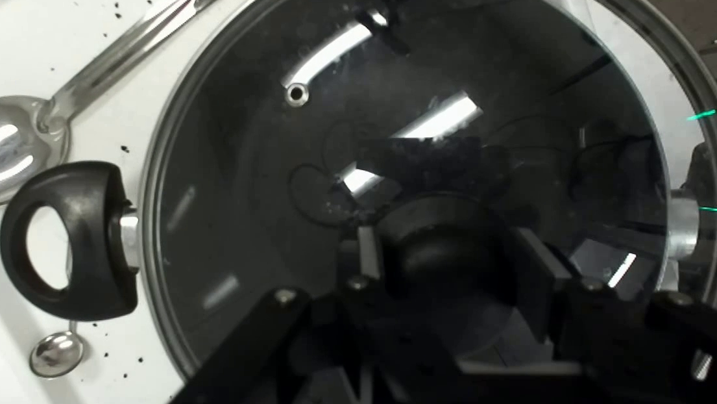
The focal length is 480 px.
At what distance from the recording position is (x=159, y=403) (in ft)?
1.245

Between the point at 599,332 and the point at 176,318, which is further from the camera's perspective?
the point at 176,318

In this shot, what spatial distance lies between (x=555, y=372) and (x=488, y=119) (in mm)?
140

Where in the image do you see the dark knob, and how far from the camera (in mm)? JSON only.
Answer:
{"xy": [450, 256], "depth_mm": 161}

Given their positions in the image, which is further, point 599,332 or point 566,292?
point 566,292

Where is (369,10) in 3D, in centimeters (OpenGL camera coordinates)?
(0.5, 8.3, -20.8)

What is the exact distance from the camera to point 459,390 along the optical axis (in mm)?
82

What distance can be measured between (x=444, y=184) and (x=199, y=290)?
0.413ft

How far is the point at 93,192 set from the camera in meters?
0.229

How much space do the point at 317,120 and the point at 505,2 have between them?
0.096 m

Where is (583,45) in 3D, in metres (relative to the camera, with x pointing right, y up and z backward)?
(0.097, 0.068, -0.208)

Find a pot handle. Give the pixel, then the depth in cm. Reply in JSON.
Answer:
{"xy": [97, 237], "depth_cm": 23.2}

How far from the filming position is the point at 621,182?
218 millimetres

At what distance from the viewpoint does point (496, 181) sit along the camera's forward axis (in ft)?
0.713

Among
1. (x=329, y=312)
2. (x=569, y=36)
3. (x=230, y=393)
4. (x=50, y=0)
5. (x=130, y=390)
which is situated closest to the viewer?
(x=230, y=393)

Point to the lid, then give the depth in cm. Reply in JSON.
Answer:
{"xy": [230, 166], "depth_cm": 22.3}

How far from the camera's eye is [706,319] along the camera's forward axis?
111 millimetres

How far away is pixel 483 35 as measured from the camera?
210 mm

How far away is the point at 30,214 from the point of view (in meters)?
0.233

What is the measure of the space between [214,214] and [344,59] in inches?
3.69
